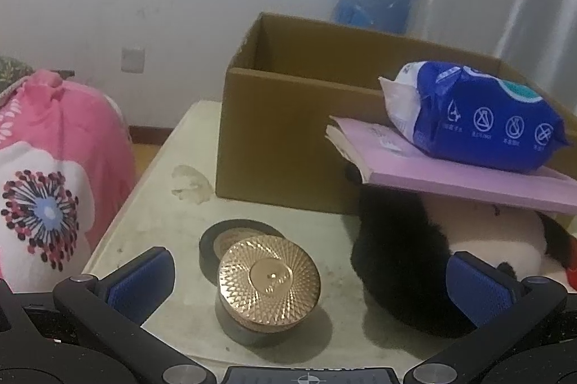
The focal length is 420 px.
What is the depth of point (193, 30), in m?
1.26
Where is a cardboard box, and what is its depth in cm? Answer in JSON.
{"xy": [269, 129], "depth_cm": 29.5}
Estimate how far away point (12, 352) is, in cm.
5.3
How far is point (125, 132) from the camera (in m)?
0.63
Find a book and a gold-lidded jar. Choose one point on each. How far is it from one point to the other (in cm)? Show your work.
Book: pixel (376, 160), depth ≈ 19.6 cm
Gold-lidded jar: pixel (269, 284), depth ≈ 20.2 cm
Offset across the image ≈ 8.0 cm
Depth offset = 20.2 − 19.6 = 0.6 cm
Straight-line distance = √(offset across the image² + depth offset²) = √(8.0² + 0.6²) = 8.0 cm
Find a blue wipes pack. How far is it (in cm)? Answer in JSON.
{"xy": [464, 114], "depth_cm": 23.9}
